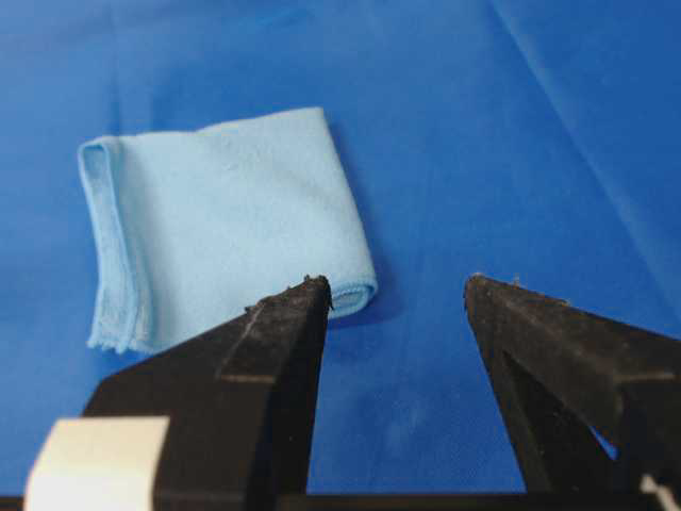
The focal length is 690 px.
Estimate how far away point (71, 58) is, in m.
0.504
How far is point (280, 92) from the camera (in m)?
0.465
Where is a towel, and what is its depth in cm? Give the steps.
Pixel: (214, 217)
Endpoints: (95, 248), (357, 212)
Size in pixels = sqrt((357 - 95)^2 + (248 - 212)^2) = 264 px
Physical size: about 14.2 cm
Distance from the camera = focal length * physical size / size in pixels = 690 * 14.2 / 264 = 37.1 cm
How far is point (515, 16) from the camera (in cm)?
50.0
